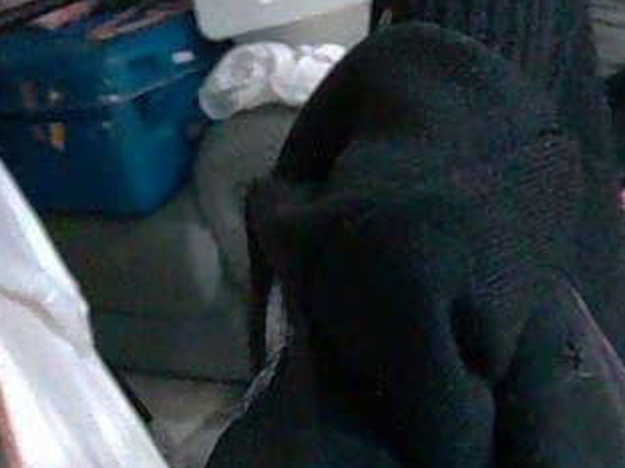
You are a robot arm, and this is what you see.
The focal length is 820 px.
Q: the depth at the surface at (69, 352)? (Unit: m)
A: About 0.794 meters
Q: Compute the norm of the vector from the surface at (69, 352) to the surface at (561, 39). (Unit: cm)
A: About 74.8 centimeters
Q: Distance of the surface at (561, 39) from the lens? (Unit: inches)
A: About 4.3 inches
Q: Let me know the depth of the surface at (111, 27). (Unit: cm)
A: About 124.7 centimeters
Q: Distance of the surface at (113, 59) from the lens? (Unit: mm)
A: About 1166 millimeters
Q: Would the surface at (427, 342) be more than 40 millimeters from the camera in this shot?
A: Yes
